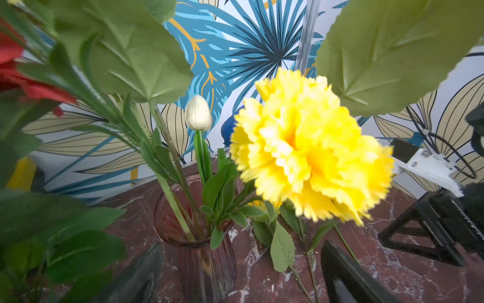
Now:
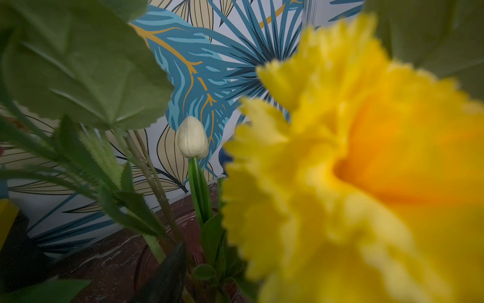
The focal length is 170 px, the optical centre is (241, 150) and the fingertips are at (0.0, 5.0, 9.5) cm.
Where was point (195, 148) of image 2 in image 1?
[201, 123]
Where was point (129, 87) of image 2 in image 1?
[163, 73]
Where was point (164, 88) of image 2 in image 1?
[187, 75]
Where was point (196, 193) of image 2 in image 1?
[200, 159]
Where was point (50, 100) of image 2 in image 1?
[106, 78]
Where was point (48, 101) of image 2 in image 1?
[105, 78]
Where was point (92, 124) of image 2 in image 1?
[133, 98]
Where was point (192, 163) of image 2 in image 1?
[197, 135]
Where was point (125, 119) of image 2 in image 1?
[157, 96]
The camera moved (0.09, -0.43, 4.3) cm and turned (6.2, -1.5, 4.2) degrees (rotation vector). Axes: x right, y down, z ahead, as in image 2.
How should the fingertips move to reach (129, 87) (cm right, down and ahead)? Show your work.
In image 1: (163, 73)
Lens distortion: small
Without the rotation = (163, 73) rotated by (-6.2, 1.5, -4.2) degrees = (167, 100)
Shift in x = 167 - 129 = 38 px
Pixels from centre = 167 - 241 = -74 px
Depth = (focal length * move right - pixels from centre * move ahead) / shift = (170 * 0.09 - (-74) * 4.3) / 38 = (15.3 - (-318.2)) / 38 = 333.5 / 38 = 8.8 cm
Right of the camera = (x - centre x) * depth / focal length = (129 - 241) * 8.8 / 170 = -5.8 cm
Down from the camera = (y - centre y) * depth / focal length = (87 - 150) * 8.8 / 170 = -3.3 cm
From the fingertips = (right, down, depth) - fingertips = (-5.8, -3.3, 8.8) - (0.0, 5.0, 9.5) = (-5.8, -8.3, -0.7) cm
Would the fingertips close on that exact spot? no
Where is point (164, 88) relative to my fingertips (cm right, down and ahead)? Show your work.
In image 1: (187, 75)
Lens distortion: small
Without the rotation = (187, 75) rotated by (-6.2, 1.5, -4.2) degrees = (189, 100)
Shift in x = 189 - 164 = 25 px
Pixels from centre = 189 - 241 = -52 px
Depth = (focal length * move right - pixels from centre * move ahead) / shift = (170 * 0.09 - (-52) * 4.3) / 25 = (15.3 - (-223.6)) / 25 = 238.9 / 25 = 9.6 cm
Right of the camera ≈ -4.3 cm
Down from the camera ≈ -3.3 cm
From the fingertips = (right, down, depth) - fingertips = (-4.3, -3.3, 9.6) - (0.0, 5.0, 9.5) = (-4.3, -8.3, 0.1) cm
Would the fingertips close on that exact spot? no
